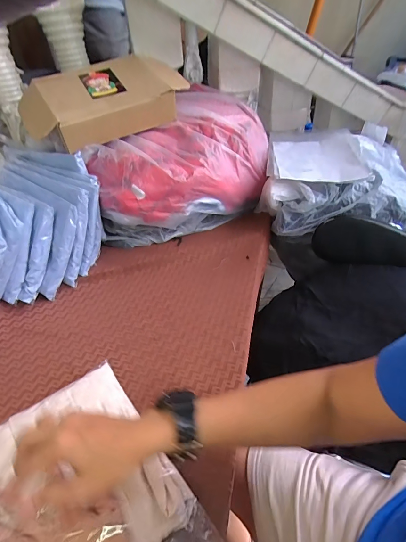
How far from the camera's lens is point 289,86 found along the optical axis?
3.122 ft

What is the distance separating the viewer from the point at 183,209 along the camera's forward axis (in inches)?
28.11

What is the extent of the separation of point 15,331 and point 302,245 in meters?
0.670

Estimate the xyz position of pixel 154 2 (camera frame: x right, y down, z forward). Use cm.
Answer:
(-11.2, -62.3, 72.2)

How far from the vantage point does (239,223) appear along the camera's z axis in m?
0.835

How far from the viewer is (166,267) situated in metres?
0.736

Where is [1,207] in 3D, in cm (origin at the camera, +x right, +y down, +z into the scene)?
(-38.5, -12.1, 59.3)

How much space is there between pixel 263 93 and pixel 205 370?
88.4cm

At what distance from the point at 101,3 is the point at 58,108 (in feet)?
2.359

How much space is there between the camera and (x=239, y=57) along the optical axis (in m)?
0.853

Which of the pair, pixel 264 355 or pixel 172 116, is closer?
pixel 264 355

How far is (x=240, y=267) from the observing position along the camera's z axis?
729mm

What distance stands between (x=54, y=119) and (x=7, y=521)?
66.1cm

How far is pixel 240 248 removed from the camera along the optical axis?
0.771 meters

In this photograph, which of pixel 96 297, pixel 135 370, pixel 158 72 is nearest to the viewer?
pixel 135 370

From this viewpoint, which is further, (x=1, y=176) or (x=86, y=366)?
(x=1, y=176)

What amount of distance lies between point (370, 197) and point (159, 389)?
620 millimetres

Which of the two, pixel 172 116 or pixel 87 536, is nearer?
pixel 87 536

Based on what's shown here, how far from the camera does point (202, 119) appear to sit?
75.0 cm

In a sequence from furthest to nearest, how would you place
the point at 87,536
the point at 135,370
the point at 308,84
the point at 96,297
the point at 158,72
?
1. the point at 308,84
2. the point at 158,72
3. the point at 96,297
4. the point at 135,370
5. the point at 87,536

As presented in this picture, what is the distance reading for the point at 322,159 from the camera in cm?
80.8

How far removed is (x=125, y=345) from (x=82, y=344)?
80 millimetres

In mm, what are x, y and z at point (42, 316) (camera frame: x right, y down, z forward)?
(-330, 95, 640)
